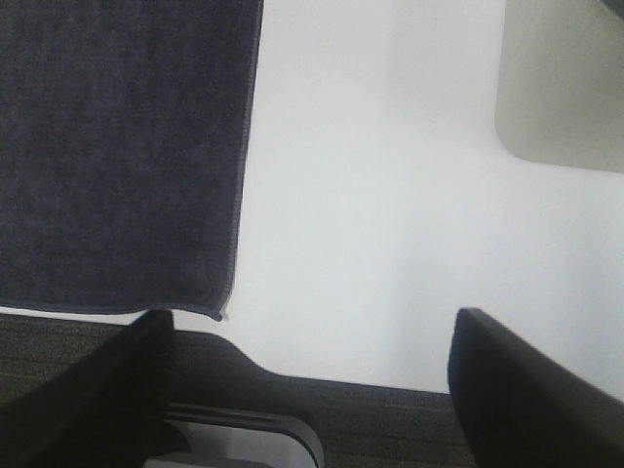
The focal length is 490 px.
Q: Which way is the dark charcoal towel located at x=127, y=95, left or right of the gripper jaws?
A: left
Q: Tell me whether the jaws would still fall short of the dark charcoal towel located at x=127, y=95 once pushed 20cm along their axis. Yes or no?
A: yes
